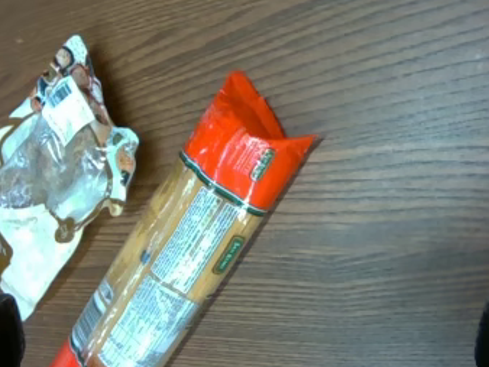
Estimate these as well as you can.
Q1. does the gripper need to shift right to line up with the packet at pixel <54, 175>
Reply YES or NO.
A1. NO

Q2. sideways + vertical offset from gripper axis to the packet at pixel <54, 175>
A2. It's 16.6 centimeters left and 11.5 centimeters down.

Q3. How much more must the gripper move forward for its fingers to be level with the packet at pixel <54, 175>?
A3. It's 28.1 centimeters.

